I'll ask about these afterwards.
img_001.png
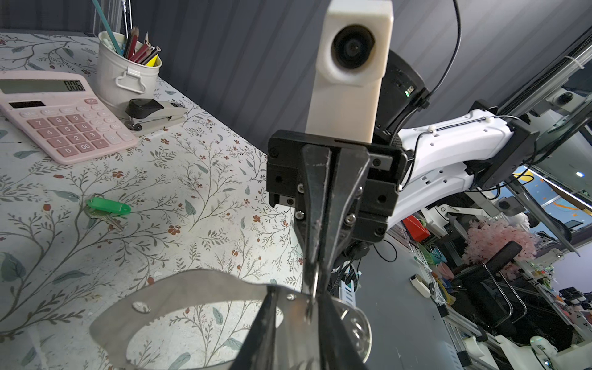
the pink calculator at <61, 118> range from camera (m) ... 0.318
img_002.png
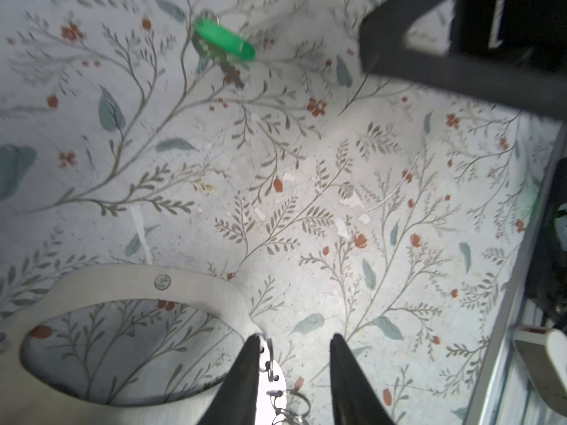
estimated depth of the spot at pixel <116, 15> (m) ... 0.181
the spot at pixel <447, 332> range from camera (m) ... 0.199
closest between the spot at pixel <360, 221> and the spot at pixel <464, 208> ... spot at pixel <360, 221>
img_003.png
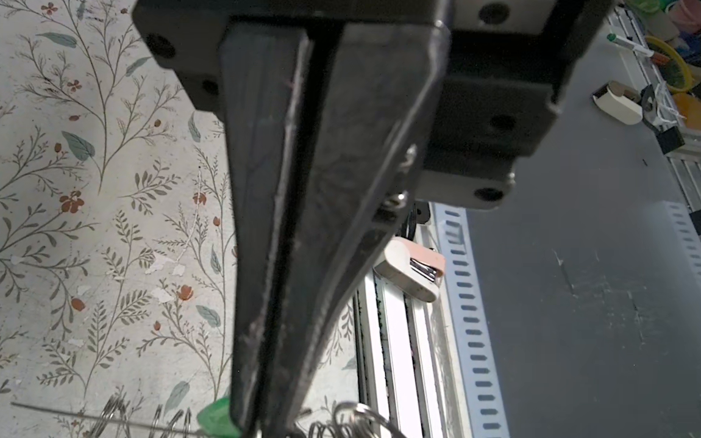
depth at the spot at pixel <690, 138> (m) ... 0.710
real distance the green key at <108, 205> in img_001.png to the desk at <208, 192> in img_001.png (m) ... 0.157
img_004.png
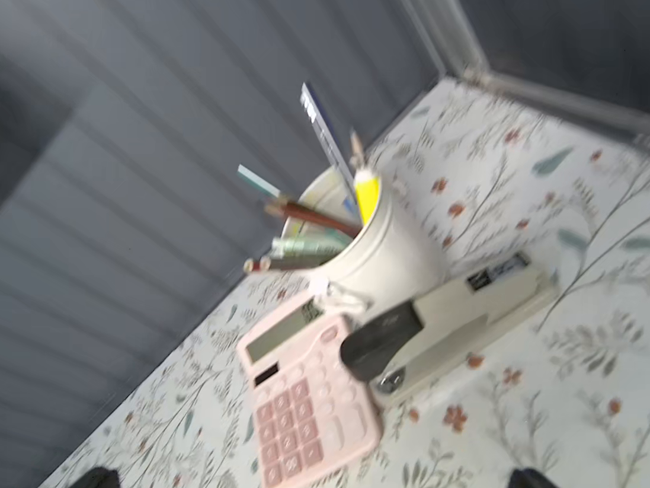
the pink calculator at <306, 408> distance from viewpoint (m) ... 0.331
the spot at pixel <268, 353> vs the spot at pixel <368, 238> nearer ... spot at pixel <368, 238>
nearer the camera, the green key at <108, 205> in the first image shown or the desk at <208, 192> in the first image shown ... green key
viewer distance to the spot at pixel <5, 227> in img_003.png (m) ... 0.266
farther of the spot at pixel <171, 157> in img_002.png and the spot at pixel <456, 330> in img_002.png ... spot at pixel <456, 330> in img_002.png
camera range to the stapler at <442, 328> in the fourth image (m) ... 0.270
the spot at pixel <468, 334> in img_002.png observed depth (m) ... 0.204
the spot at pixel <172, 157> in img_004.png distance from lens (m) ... 0.482
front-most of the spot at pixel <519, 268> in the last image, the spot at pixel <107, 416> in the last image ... spot at pixel <519, 268> in the last image
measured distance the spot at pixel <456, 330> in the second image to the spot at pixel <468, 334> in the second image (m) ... 0.014
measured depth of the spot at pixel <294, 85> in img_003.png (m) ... 0.087
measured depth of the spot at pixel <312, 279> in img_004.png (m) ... 0.276
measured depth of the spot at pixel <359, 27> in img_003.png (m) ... 0.088
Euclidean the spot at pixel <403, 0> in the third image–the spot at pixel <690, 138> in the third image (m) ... 0.780
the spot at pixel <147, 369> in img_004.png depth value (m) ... 0.616
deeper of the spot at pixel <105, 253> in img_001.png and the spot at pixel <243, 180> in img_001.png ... spot at pixel <243, 180> in img_001.png
